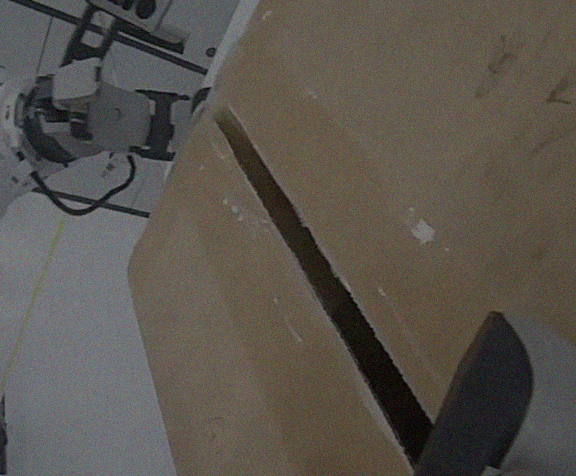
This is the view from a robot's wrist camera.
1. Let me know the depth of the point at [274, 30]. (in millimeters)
260mm
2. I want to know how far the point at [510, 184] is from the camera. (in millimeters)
141mm
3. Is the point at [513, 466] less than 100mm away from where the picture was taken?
yep
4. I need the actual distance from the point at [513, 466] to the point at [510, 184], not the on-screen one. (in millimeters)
82mm
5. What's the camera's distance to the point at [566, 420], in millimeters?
77mm
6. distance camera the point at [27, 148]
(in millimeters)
433mm
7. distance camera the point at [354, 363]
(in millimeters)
176mm
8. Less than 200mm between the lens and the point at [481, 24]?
yep
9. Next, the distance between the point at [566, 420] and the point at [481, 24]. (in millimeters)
121mm
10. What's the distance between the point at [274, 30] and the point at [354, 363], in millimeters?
164mm
